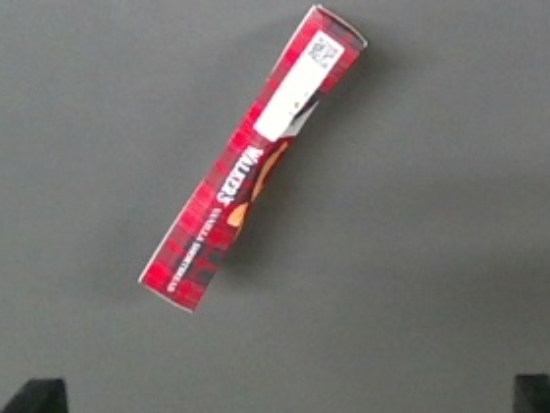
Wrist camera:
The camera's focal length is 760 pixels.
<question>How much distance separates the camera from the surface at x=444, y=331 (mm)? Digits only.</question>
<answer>594</answer>
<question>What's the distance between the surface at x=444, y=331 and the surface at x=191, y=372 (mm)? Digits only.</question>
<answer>200</answer>
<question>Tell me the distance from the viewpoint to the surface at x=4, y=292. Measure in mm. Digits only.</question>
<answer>610</answer>
